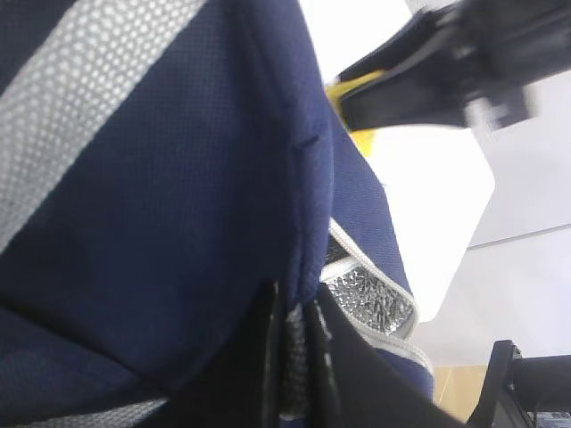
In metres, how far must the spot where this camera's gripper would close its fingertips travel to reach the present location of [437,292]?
0.468

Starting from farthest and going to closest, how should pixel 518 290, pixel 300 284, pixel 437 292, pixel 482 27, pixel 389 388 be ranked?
pixel 518 290, pixel 437 292, pixel 482 27, pixel 300 284, pixel 389 388

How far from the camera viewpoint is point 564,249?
2.895 feet

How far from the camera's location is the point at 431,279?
1.778 feet

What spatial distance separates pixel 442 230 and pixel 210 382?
0.580 metres

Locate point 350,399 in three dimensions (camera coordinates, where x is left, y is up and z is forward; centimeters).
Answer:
(-1.0, -3.0, 6.7)

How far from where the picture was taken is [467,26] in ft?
0.637

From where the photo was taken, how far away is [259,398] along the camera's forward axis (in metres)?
0.068

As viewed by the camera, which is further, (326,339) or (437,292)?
(437,292)

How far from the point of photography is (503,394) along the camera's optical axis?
1.905 feet

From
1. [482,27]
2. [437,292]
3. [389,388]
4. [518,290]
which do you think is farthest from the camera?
[518,290]

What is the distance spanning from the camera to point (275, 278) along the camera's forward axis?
4.32 inches

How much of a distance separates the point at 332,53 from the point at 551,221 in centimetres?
61.4

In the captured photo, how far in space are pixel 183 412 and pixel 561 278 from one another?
1.040 m

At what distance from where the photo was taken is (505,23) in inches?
7.37

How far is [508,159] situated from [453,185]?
23.4 cm

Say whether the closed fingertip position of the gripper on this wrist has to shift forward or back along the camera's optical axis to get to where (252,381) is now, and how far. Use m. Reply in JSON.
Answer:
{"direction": "back", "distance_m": 0.048}

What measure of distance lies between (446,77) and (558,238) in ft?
2.748

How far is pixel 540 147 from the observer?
79.5 centimetres

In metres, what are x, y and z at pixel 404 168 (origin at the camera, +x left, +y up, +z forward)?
(-0.156, 0.042, 0.579)

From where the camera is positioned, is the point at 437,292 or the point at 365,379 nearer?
the point at 365,379

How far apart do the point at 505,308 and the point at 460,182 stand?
0.480m

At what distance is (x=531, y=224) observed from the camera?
896 mm

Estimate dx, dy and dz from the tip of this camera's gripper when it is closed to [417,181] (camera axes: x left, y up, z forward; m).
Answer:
(-0.177, 0.056, 0.474)

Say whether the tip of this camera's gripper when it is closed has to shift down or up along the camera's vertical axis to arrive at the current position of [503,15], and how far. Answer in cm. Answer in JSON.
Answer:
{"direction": "up", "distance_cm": 11.0}

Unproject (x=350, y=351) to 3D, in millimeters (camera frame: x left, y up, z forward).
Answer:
(-12, -28, 82)

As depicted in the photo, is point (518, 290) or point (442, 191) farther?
point (518, 290)
